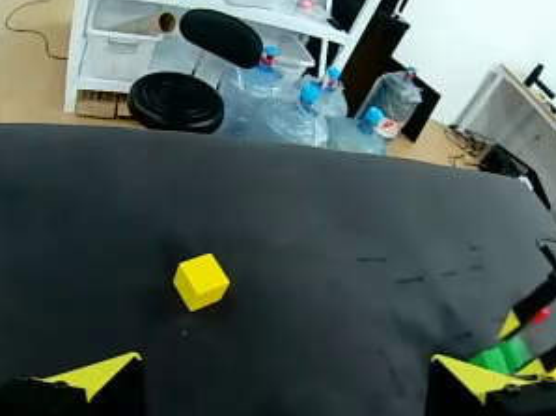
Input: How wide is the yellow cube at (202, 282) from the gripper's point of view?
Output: Roughly 3.9 cm.
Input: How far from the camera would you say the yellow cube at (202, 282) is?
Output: Roughly 29.1 cm.
